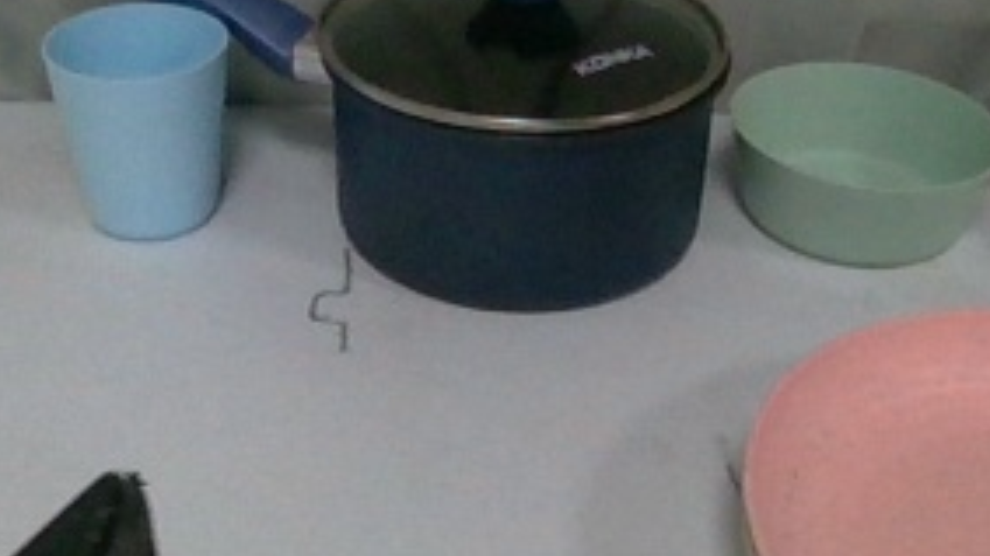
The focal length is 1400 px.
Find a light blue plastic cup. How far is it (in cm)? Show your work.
Pixel: (152, 99)
Opposite edges: (134, 5), (134, 239)
Apparent span = 239 - 5 = 234 px
Actual span: about 10.1 cm
Depth = focal length * actual span / apparent span = 1400 * 10.1 / 234 = 60.4 cm
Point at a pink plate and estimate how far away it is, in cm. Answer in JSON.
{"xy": [914, 452], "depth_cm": 47.5}
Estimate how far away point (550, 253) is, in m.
0.540
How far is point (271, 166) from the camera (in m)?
0.663
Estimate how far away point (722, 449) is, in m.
0.490
